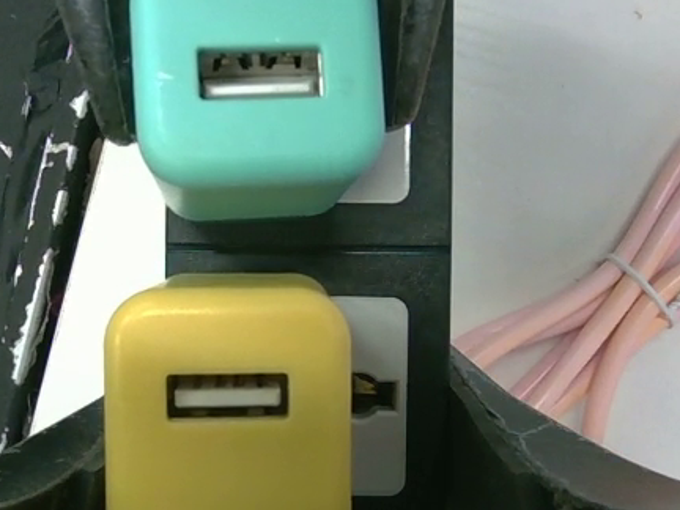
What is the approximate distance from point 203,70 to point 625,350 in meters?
0.18

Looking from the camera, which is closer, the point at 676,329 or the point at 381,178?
the point at 381,178

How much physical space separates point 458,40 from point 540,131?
0.127ft

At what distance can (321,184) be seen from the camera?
73mm

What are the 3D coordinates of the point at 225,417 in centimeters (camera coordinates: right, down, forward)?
(-1.2, 1.7, 6.9)

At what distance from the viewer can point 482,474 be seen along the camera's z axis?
0.09m

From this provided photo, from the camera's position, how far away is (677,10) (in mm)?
218

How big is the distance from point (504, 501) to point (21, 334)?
0.615ft

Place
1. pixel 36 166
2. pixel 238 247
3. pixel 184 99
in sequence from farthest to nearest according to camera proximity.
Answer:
pixel 36 166, pixel 238 247, pixel 184 99

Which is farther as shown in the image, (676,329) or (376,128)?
(676,329)

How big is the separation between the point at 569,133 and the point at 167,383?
0.18 meters

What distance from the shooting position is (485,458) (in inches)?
3.60

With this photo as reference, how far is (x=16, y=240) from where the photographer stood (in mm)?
219

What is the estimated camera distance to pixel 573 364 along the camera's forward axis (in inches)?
8.07

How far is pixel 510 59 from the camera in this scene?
0.716 ft

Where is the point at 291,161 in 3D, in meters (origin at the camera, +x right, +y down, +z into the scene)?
(-0.005, -0.009, 0.068)

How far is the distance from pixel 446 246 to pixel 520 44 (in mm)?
128

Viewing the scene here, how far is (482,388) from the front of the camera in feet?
0.36

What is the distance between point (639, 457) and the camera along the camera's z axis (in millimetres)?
230

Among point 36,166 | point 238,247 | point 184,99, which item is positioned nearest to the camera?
point 184,99

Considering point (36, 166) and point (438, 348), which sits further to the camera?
point (36, 166)

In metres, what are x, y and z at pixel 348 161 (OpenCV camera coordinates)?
(0.001, -0.009, 0.070)

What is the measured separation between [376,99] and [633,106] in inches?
7.00
